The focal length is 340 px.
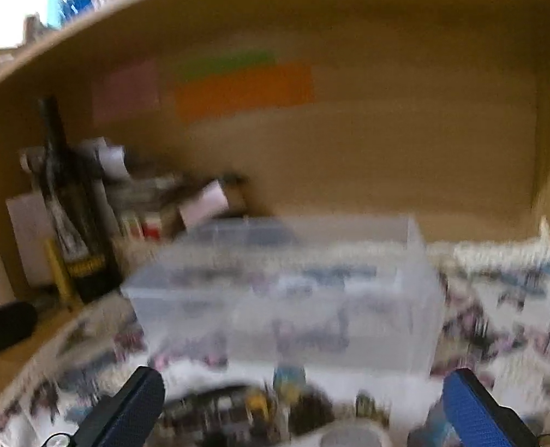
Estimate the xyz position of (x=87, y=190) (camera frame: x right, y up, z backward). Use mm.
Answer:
(-244, 51, -393)

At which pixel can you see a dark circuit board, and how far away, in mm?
[224,414], 209 mm

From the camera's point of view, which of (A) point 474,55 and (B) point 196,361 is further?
(A) point 474,55

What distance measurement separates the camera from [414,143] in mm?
418

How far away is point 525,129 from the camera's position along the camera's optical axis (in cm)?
35.8

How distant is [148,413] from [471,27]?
0.504 metres

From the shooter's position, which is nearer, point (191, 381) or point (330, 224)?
point (191, 381)

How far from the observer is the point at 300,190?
19.02 inches

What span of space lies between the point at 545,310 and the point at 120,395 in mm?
369

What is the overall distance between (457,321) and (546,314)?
0.344 ft

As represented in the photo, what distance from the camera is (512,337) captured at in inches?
9.22

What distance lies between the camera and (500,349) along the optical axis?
0.743ft

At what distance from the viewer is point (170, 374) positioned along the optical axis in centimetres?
26.1

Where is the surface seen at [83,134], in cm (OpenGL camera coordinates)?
(-35.5, 17.8, -54.2)

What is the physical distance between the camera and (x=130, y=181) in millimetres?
439

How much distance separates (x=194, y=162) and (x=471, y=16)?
453 mm

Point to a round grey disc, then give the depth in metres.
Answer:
[351,446], 0.147 metres

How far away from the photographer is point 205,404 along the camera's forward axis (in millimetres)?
221
